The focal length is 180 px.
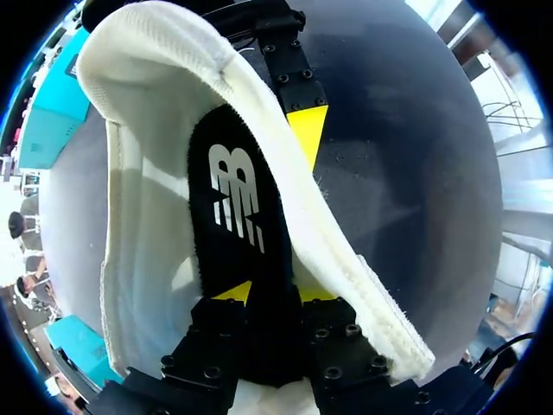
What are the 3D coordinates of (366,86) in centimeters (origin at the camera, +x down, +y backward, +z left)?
(-11.0, -11.7, -8.1)

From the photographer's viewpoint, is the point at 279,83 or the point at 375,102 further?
the point at 375,102

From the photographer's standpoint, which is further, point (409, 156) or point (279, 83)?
point (409, 156)

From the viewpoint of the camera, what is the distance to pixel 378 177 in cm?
12.2

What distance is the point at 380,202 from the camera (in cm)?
12.2

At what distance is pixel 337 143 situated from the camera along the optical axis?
4.86 inches

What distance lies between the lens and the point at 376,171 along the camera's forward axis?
0.122 meters

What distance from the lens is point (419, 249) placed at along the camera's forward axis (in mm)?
120

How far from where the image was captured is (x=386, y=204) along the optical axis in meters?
0.122

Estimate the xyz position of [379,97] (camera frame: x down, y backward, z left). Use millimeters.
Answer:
(-100, -117, -91)

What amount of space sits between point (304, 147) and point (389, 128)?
0.098 meters

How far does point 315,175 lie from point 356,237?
5.5cm

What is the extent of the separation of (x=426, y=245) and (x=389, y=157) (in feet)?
0.280

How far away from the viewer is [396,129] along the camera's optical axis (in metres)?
0.117

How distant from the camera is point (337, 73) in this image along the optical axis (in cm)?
11.9

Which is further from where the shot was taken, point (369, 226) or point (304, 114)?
point (369, 226)

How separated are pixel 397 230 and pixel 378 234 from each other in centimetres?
1.8
